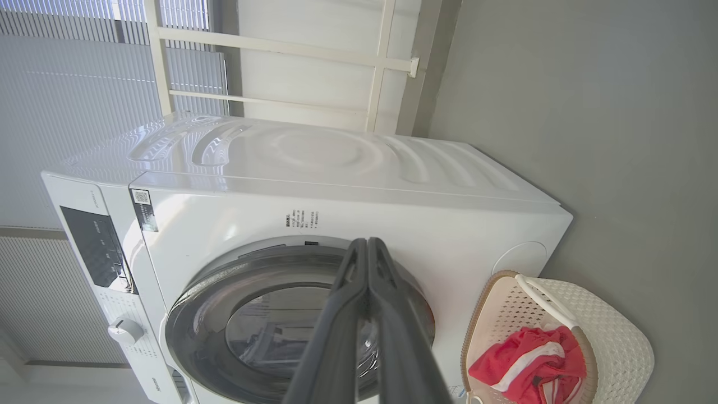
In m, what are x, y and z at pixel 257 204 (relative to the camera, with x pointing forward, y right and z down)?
(0.362, -0.132, 0.003)

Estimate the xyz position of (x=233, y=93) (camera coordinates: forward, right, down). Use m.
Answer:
(1.026, -0.470, -0.412)

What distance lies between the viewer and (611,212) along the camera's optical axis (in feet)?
1.296

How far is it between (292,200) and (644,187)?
47.4 cm

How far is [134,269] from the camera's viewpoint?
38.8 centimetres

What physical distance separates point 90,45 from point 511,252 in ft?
4.802

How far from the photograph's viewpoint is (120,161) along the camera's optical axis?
0.381 metres

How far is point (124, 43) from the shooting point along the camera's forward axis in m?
0.942

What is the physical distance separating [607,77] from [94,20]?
146.7cm

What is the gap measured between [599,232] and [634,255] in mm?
58

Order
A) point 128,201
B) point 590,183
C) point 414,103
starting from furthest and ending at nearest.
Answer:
point 414,103 → point 590,183 → point 128,201

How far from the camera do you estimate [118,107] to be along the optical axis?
1042mm

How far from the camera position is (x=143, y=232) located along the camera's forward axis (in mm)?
362

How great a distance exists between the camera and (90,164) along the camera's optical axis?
361 mm

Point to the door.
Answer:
(191, 315)

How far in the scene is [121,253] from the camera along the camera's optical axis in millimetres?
377

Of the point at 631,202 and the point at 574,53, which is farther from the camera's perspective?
the point at 574,53

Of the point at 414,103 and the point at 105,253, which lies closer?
the point at 105,253
